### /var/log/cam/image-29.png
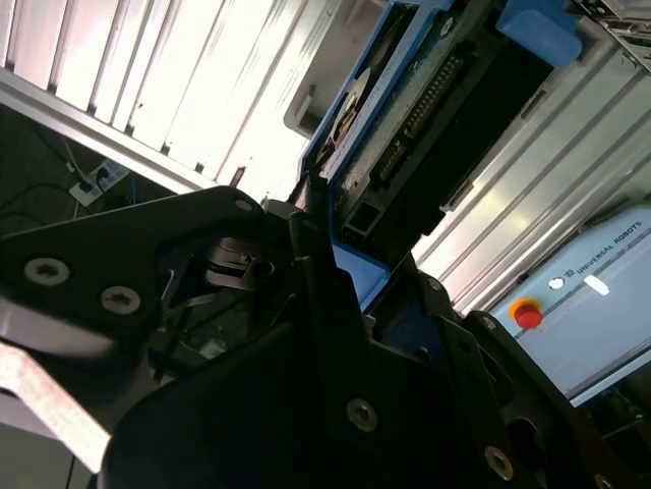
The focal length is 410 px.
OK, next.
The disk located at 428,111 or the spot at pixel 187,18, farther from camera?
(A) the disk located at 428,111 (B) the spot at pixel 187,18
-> B
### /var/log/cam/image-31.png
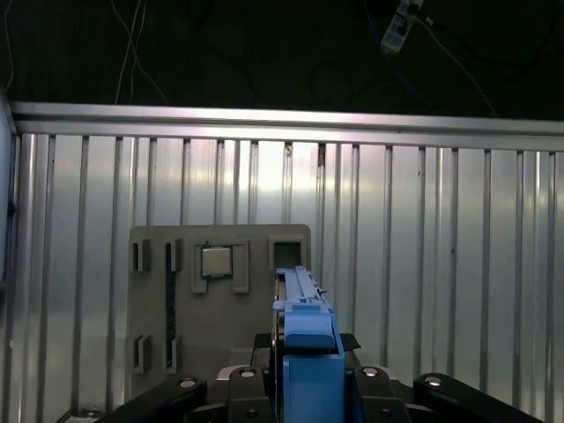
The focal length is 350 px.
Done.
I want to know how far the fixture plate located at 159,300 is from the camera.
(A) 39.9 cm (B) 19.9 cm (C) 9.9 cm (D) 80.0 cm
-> A
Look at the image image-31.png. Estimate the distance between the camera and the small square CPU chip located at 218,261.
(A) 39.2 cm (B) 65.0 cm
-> A
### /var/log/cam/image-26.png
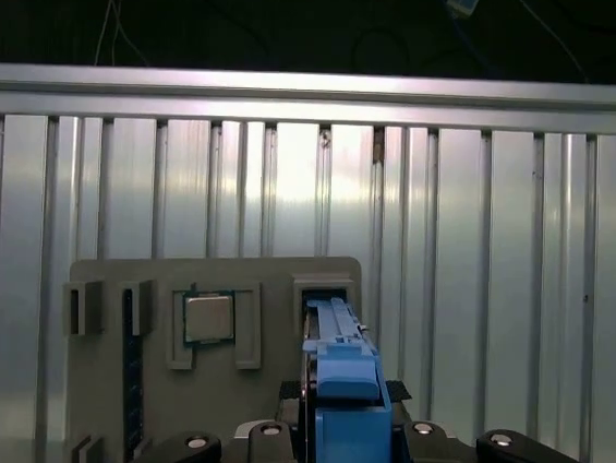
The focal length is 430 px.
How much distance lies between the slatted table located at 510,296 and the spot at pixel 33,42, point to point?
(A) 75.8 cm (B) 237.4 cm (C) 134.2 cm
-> C
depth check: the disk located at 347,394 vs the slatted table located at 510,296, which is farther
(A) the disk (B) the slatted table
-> B
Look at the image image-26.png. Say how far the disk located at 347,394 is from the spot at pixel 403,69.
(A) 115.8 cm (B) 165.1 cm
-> A
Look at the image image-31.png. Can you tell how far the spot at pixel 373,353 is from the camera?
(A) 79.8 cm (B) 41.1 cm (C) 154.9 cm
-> B
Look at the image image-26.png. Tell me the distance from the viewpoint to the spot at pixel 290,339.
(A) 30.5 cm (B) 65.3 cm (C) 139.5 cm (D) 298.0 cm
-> A
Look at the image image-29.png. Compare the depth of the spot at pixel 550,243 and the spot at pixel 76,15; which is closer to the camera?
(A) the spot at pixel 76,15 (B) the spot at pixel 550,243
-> A
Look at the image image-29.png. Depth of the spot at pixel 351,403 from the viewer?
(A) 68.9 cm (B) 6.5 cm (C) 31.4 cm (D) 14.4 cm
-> B
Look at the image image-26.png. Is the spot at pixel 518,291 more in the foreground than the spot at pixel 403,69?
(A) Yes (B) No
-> A
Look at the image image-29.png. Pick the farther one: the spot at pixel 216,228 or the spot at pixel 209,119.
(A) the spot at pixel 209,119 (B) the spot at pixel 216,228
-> A
